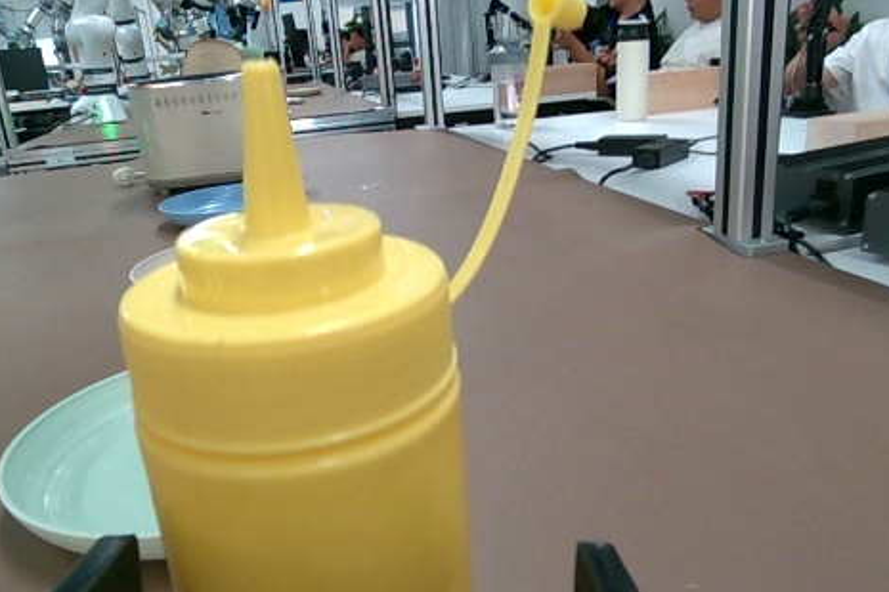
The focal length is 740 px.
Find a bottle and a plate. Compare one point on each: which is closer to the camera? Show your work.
Bottle: at (291, 352), depth ≈ 11.4 cm
Plate: at (71, 472), depth ≈ 38.0 cm
Depths: 11.4 < 38.0
Closer to the camera: bottle
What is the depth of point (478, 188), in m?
1.03
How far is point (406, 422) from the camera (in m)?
0.12
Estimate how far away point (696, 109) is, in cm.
175.0
